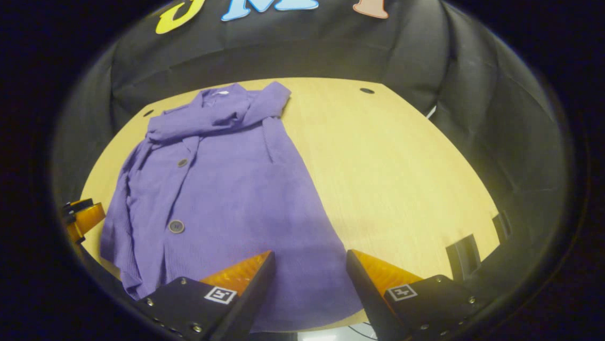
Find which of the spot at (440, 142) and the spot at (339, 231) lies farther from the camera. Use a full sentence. Ranking the spot at (440, 142) and the spot at (339, 231) by depth, the farther comes out as the spot at (440, 142).
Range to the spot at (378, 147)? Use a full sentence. Seen from the camera, the spot at (378, 147) lies at a depth of 30.0 centimeters.
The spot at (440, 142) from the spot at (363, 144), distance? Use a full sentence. A string stretched from the spot at (440, 142) to the spot at (363, 144) would measure 24.4 centimeters.
